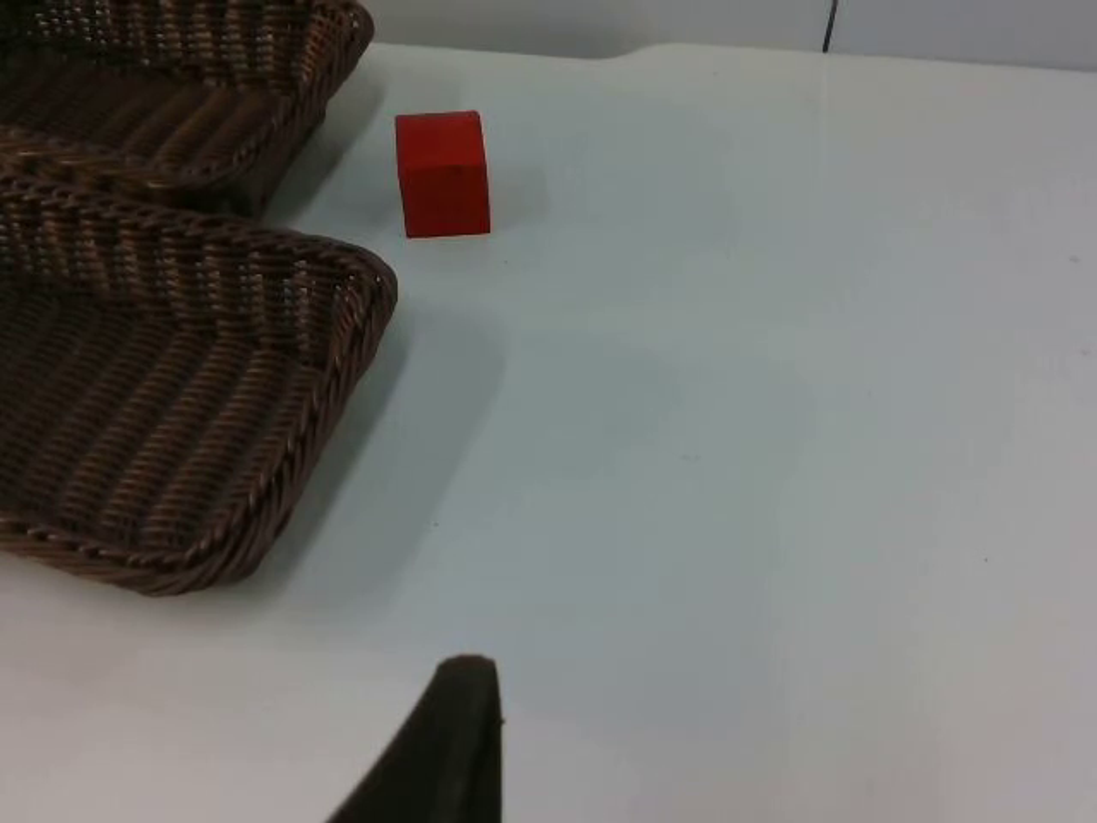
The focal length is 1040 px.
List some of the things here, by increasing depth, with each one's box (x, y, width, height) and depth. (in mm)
- brown wicker basket: [0, 173, 396, 422]; 508 mm
- red cube: [396, 111, 94, 127]; 566 mm
- brown wicker basket: [0, 0, 374, 216]; 657 mm

